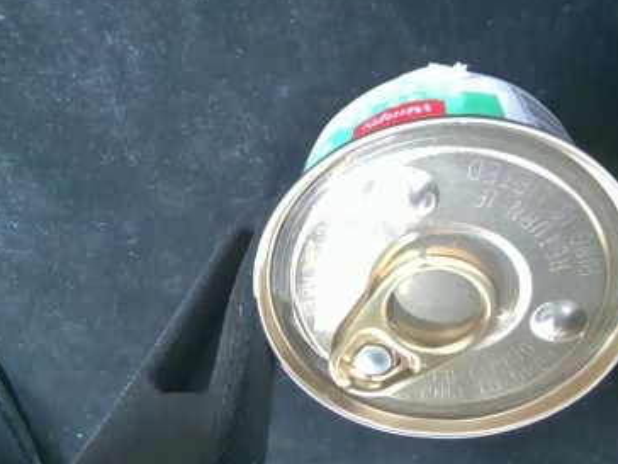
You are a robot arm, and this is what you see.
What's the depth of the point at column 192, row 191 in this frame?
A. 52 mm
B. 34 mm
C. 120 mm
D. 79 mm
C.
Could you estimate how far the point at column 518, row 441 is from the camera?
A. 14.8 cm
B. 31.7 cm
A.
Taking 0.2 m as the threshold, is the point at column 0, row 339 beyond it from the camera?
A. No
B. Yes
A.
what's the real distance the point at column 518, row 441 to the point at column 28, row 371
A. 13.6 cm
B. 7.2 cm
A.
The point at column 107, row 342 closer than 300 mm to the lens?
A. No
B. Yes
B.
